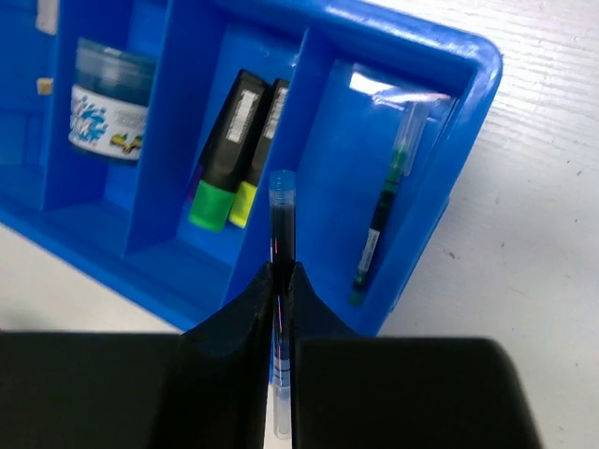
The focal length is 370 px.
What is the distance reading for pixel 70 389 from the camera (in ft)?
0.10

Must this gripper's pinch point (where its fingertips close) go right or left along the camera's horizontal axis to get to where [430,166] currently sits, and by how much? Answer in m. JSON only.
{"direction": "right", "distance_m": 0.063}

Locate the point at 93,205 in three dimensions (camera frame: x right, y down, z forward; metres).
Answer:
(-0.177, -0.021, 0.312)

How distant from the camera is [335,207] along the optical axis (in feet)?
0.85

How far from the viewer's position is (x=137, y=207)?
0.25 meters

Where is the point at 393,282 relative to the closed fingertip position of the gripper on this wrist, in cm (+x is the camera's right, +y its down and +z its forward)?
(5.1, 0.9, 2.6)

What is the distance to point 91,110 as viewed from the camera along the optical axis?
229mm

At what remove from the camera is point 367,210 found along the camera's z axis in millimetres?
251

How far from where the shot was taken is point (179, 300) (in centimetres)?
23.7

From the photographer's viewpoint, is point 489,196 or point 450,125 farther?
point 489,196

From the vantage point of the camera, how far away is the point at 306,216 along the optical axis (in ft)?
0.88

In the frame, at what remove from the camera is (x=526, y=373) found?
245 mm

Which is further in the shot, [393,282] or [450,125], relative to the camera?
[393,282]

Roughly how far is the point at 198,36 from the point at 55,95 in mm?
109

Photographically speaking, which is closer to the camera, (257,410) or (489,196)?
(257,410)

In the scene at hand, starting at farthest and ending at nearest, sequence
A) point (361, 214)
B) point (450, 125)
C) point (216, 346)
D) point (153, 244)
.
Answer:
point (153, 244) → point (361, 214) → point (450, 125) → point (216, 346)

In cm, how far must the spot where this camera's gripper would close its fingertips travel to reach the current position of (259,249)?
10.9

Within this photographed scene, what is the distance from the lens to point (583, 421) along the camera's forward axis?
239mm

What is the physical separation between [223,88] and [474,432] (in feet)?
0.89

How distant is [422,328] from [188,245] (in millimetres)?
194

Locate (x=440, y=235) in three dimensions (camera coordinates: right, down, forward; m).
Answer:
(0.093, 0.003, 0.242)

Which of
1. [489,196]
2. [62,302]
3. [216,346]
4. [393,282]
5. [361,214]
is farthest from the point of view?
[62,302]

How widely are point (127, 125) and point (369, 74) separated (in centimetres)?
15.7

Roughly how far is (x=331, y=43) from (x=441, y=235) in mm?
138

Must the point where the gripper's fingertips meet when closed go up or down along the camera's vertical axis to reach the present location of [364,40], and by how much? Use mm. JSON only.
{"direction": "up", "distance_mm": 106}

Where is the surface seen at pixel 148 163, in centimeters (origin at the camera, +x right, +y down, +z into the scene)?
(-10.0, -4.4, 24.1)

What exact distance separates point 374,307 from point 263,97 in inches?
5.85
